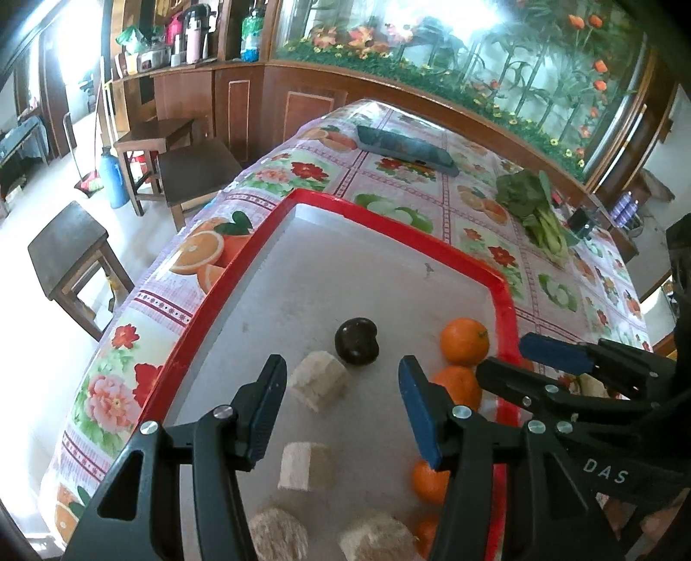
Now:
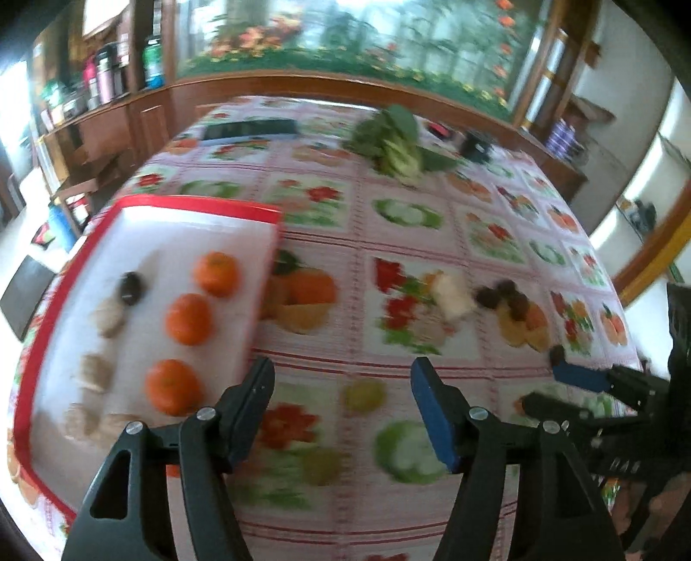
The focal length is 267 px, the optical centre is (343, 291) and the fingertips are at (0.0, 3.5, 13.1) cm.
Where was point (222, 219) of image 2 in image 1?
[440, 267]
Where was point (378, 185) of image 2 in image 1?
[536, 257]
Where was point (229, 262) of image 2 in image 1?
[486, 336]
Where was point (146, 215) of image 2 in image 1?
[327, 223]
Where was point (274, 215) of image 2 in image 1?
[501, 283]
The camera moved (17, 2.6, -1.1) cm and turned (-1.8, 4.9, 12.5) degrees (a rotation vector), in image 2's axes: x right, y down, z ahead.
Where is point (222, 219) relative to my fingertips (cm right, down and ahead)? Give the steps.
Same point in image 1: (440, 267)
Lens distortion: too large to triangulate
Depth by eye ≈ 23.0 cm
Right of the camera ≈ -11.6 cm
Down from the camera ≈ -6.9 cm
From the fingertips = (right, down, depth) − fingertips = (-11.6, -6.9, 23.0) − (0.0, 3.5, 13.1) = (-11.6, -10.4, 9.9) cm
Between the fingers? no
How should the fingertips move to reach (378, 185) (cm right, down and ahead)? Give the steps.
Same point in image 1: (536, 257)
Lens distortion: too large to triangulate
Depth by eye ≈ 31.3 cm
Right of the camera ≈ 4.4 cm
Down from the camera ≈ -13.3 cm
From the fingertips = (right, down, depth) − fingertips = (4.4, -13.3, 31.3) − (0.0, 3.5, 13.1) = (4.4, -16.8, 18.2) cm
Between the fingers? no
